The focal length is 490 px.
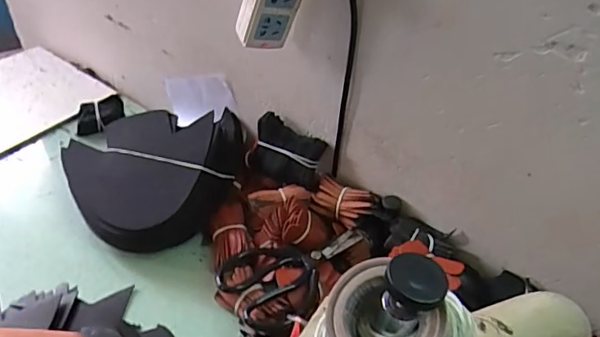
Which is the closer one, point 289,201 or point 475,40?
point 475,40

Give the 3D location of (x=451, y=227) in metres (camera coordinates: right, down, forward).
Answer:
(0.180, 0.070, 0.577)

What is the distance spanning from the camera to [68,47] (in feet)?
2.796

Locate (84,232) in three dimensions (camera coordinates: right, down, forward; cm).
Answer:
(-27.2, 8.1, 61.4)

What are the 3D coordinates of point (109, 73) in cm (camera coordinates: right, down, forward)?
(-32.4, -16.2, 82.7)

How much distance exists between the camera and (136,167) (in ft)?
2.044

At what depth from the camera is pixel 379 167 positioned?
60.0 cm

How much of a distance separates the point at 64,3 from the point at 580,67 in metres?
0.780

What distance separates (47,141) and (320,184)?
1.391 feet

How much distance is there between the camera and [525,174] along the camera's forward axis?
0.487 metres

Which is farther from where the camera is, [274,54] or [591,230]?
[274,54]

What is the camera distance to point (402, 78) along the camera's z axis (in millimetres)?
512

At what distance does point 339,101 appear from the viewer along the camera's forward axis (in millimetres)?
588

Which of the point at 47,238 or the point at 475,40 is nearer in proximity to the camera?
the point at 475,40

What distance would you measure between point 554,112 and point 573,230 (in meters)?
0.133

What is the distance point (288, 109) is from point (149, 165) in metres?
0.194

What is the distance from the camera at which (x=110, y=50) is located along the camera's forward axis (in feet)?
2.600

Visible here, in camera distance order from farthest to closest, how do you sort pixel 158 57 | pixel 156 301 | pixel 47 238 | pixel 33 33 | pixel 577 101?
pixel 33 33 → pixel 158 57 → pixel 47 238 → pixel 156 301 → pixel 577 101

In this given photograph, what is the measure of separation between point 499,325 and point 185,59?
58.5 centimetres

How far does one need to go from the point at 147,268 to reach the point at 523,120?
0.450 m

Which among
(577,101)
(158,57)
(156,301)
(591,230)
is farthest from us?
(158,57)

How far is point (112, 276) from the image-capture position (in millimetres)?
580

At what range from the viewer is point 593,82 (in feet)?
1.325
